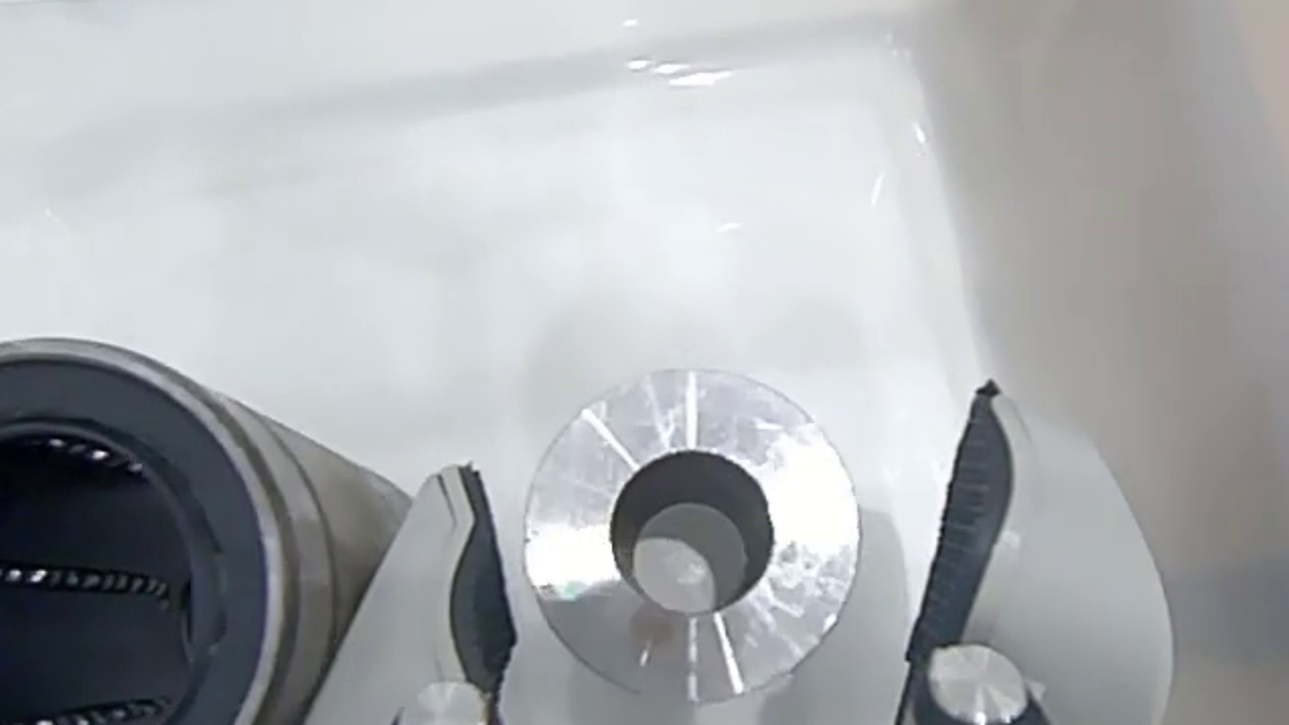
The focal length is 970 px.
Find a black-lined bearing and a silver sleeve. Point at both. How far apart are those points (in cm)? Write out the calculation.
Black-lined bearing: at (29, 614), depth ≈ 10.4 cm
Silver sleeve: at (789, 517), depth ≈ 10.9 cm
Gap across the image ≈ 8.3 cm
Depth gap = 10.9 − 10.4 = 0.5 cm
Distance = √(gap across the image² + depth gap²) = √(8.3² + 0.5²) = 8.3 cm
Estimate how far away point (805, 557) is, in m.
0.109
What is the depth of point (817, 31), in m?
0.170
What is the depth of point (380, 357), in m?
0.164
